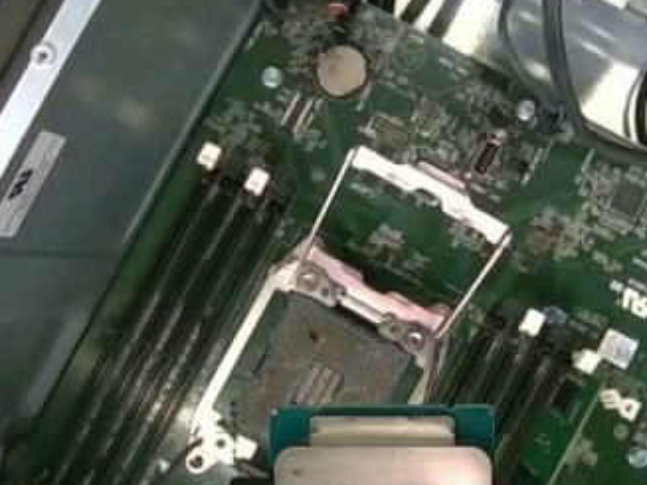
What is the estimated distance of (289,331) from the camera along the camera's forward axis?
30.5cm

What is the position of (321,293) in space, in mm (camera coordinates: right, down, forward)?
(-1, 20, 304)

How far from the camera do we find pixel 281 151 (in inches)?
12.21

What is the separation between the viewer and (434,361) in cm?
29.8

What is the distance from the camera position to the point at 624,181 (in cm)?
30.4

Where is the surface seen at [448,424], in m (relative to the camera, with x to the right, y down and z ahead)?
(0.026, 0.038, 0.165)

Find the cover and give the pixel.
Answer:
[400,179]

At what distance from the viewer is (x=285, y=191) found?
29.5 centimetres

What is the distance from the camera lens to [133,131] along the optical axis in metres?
0.254

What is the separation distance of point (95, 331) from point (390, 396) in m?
0.118

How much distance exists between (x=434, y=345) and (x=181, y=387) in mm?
99

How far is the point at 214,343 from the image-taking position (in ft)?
1.012

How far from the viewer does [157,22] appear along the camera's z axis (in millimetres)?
217

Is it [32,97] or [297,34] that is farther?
[297,34]

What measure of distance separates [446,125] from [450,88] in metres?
0.015

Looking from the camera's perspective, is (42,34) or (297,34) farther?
(297,34)

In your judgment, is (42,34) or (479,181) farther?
(479,181)

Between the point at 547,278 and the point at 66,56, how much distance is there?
0.206m
